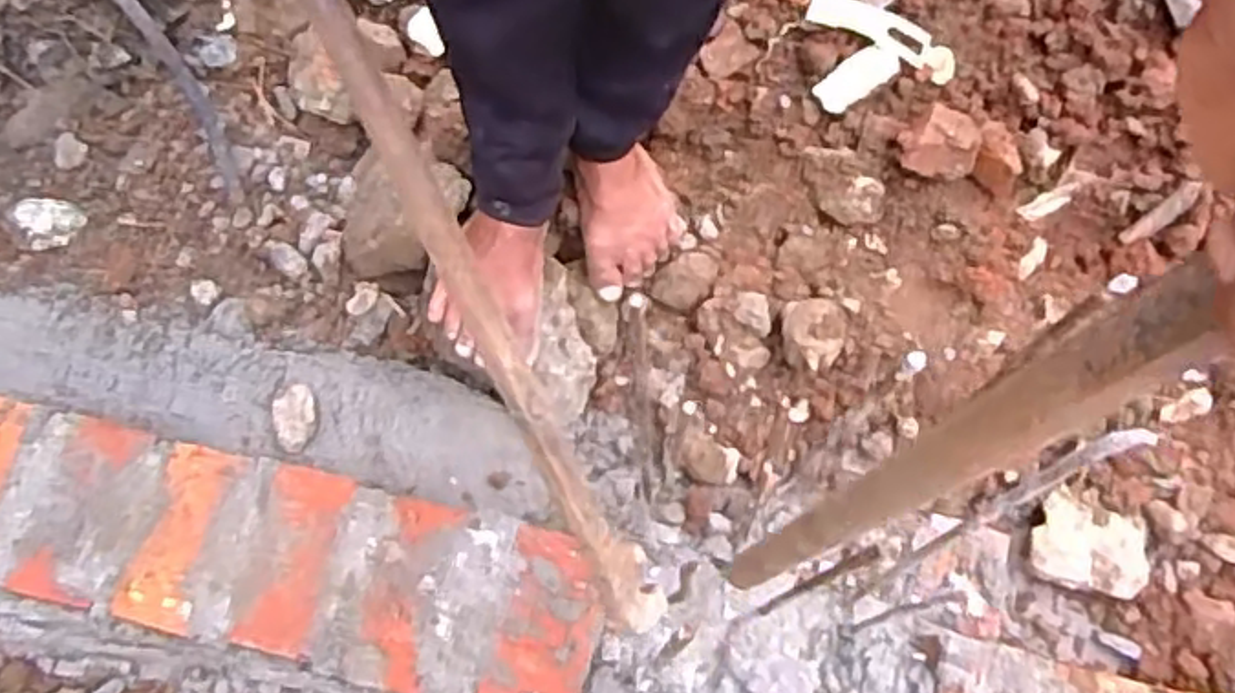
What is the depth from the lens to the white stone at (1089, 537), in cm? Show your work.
Edge pixels: (1031, 527), (1151, 573)
True size parallel to the image plane: about 11.9 cm
Size in pixels = sqrt((1151 - 1031)^2 + (573 - 527)^2) = 129 px
Focal length: about 1020 px
Depth = focal length * true size / size in pixels = 1020 * 11.9 / 129 = 94.1 cm
